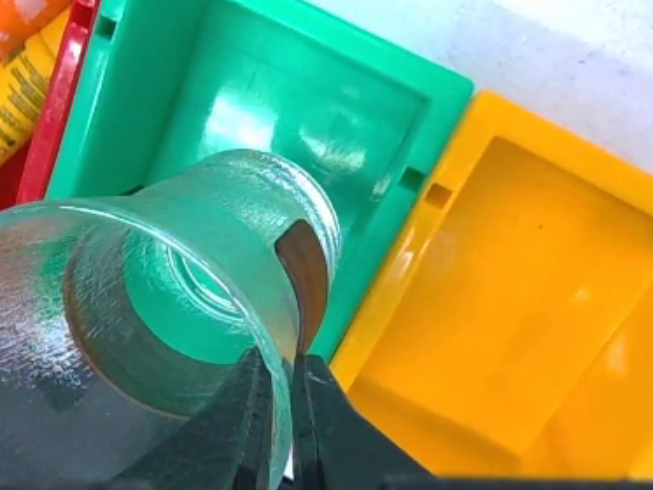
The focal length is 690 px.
**please estimate depth for pixel (580, 475)
[inches] Tell me briefly.**
10.8 in from the camera.

**Which is closer: pixel (119, 177), pixel (365, 356)? Tell me briefly.**
pixel (365, 356)

**What's the distance between pixel (520, 324) and pixel (365, 356) (inches)? Tell me briefly.**
roughly 3.9 in

